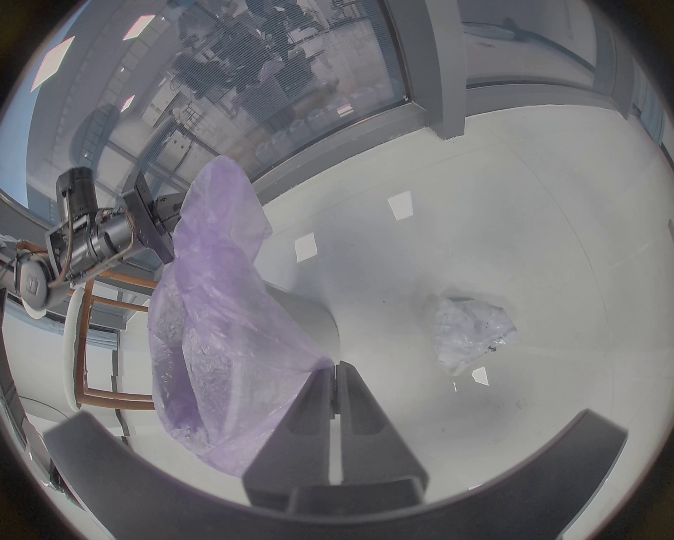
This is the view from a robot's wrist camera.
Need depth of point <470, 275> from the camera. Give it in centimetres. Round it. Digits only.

26

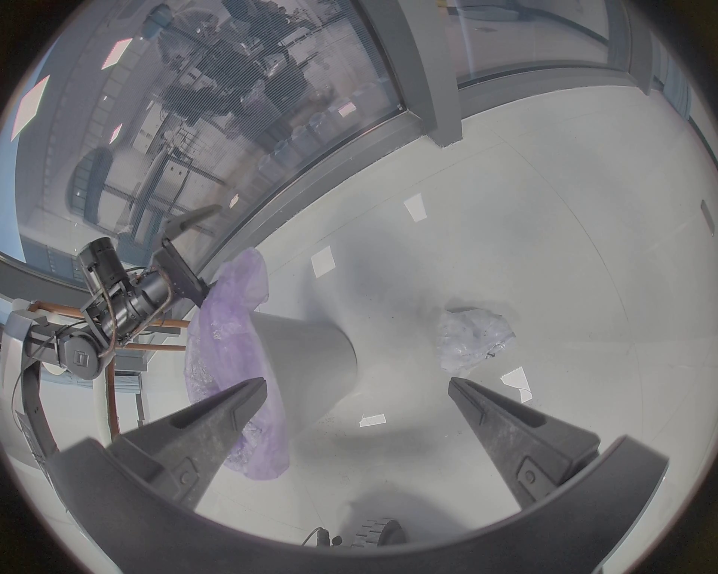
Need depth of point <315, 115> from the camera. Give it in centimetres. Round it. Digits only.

39

